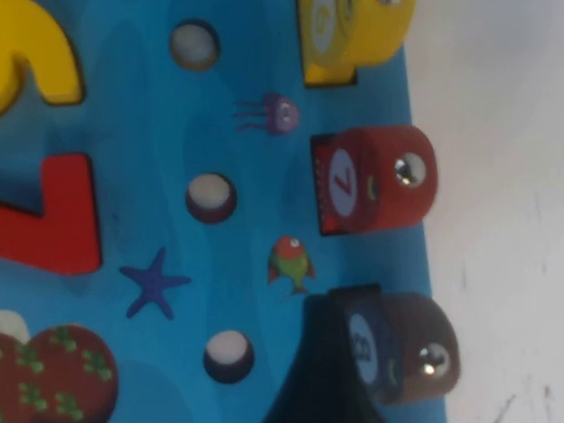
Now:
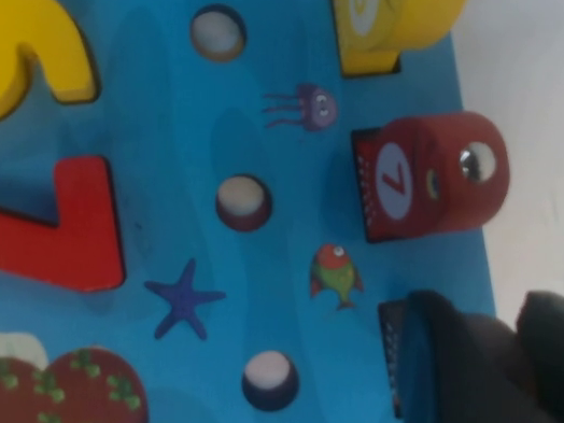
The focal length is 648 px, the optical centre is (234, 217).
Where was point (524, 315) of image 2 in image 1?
on the gripper
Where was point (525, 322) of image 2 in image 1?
on the gripper
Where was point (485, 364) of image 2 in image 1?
on the gripper
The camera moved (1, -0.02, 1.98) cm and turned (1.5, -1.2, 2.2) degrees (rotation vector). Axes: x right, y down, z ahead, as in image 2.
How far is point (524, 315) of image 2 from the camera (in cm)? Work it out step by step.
Same point in image 1: it moves with the camera, so can't triangulate
Depth by eye ≈ 10.9 cm
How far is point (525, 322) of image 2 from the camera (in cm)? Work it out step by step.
Same point in image 1: it moves with the camera, so can't triangulate
Depth by eye ≈ 10.9 cm
